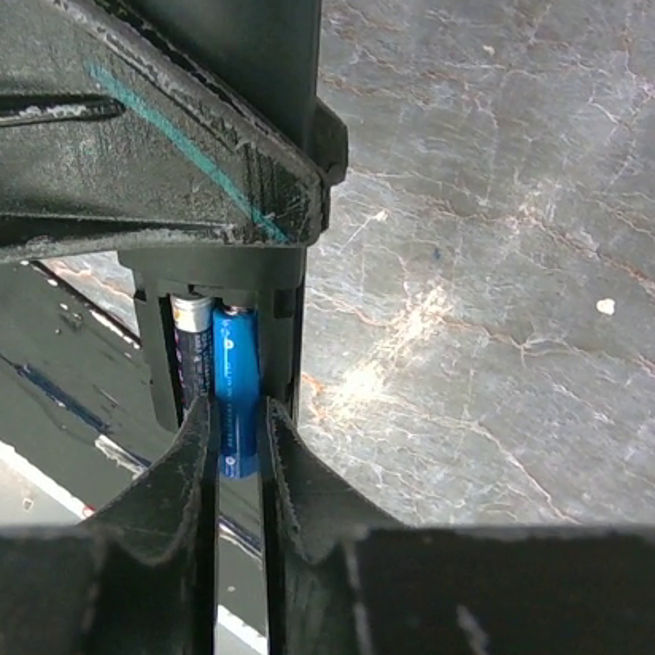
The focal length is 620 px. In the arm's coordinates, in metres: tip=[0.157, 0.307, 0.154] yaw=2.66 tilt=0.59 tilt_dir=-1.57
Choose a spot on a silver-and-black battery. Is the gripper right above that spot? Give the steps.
Silver-and-black battery: pixel (193, 312)
Where the gripper would land: (238, 409)
Gap right in the picture ≈ -0.006 m
Gap up in the picture ≈ 0.029 m
Picture right, in the arm's axes = (cos(yaw), sin(yaw)) = (cos(2.66), sin(2.66)) = (-0.886, 0.463)
Picture up, in the arm's axes = (-sin(yaw), cos(yaw)) = (-0.463, -0.886)
Move = gap right × picture right + gap up × picture up = -0.006 × (-0.886, 0.463) + 0.029 × (-0.463, -0.886) = (-0.008, -0.028) m
Goal = tip + move = (0.157, 0.307) + (-0.008, -0.028) = (0.149, 0.279) m
Length of the move = √((-0.008)² + (-0.028)²) = 0.029 m
Lined up (within 0.02 m)? 0.029 ≥ 0.02, so no
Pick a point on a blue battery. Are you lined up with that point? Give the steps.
Blue battery: pixel (236, 325)
Where the gripper would land: (238, 409)
Gap right in the picture ≈ 0.003 m
Gap up in the picture ≈ 0.025 m
Picture right, in the arm's axes = (cos(yaw), sin(yaw)) = (cos(2.66), sin(2.66)) = (-0.886, 0.463)
Picture up, in the arm's axes = (-sin(yaw), cos(yaw)) = (-0.463, -0.886)
Move = gap right × picture right + gap up × picture up = 0.003 × (-0.886, 0.463) + 0.025 × (-0.463, -0.886) = (-0.014, -0.021) m
Goal = tip + move = (0.157, 0.307) + (-0.014, -0.021) = (0.143, 0.286) m
Length of the move = √((-0.014)² + (-0.021)²) = 0.025 m
Lined up (within 0.02 m)? 0.025 ≥ 0.02, so no
